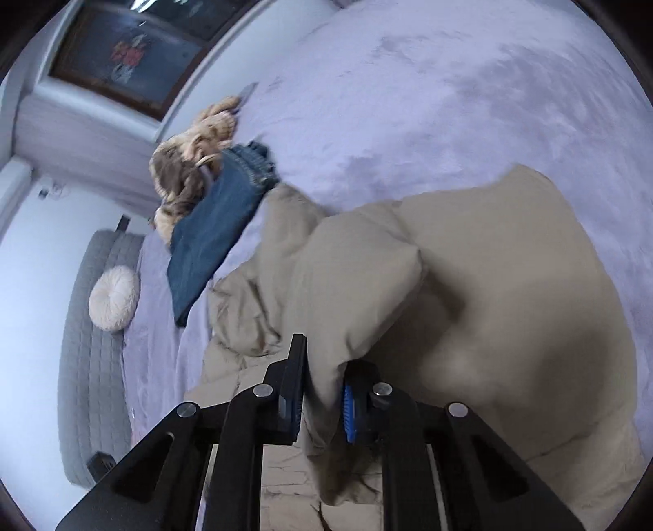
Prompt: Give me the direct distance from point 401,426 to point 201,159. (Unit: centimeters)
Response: 79.1 cm.

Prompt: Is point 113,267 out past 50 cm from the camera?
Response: Yes.

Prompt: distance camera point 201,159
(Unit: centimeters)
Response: 63.0 cm.

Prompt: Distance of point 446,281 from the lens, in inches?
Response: 5.9 in.

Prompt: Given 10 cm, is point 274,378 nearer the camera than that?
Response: Yes.

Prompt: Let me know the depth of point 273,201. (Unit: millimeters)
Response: 221 mm.

